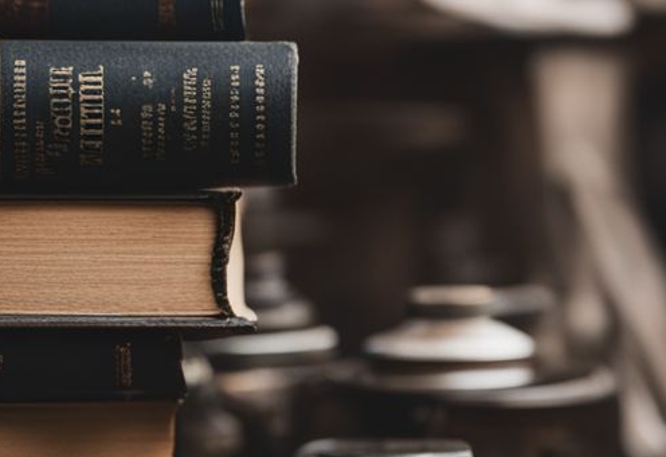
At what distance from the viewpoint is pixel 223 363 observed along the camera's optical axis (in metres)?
1.30

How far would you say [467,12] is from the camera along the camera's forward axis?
2578 millimetres

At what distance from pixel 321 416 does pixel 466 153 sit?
5.33 ft

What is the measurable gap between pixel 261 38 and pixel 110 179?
2193 mm

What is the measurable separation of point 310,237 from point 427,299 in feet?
8.07

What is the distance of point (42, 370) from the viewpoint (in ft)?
2.91

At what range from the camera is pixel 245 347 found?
131 cm

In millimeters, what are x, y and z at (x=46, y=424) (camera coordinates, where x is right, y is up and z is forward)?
(-142, -97, 895)

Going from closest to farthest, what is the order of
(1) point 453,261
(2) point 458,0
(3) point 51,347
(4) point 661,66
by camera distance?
(3) point 51,347, (1) point 453,261, (2) point 458,0, (4) point 661,66

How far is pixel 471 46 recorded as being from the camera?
2838 millimetres

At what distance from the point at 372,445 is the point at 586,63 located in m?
1.88

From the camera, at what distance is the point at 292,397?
51.8 inches

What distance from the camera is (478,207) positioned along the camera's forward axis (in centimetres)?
277

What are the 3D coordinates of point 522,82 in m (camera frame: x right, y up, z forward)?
(0.28, 0.22, 2.78)

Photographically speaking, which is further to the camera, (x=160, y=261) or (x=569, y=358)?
(x=569, y=358)

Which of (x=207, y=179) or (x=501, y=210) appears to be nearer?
(x=207, y=179)

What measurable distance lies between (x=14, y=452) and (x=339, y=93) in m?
3.10

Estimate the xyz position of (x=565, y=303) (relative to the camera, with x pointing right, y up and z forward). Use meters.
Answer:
(0.32, -0.10, 2.53)

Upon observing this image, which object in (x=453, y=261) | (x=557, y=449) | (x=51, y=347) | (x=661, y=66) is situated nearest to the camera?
(x=51, y=347)

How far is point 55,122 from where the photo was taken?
886 millimetres

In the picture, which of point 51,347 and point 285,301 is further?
point 285,301

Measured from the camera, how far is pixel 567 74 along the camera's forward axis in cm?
281

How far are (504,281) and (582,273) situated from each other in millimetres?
147
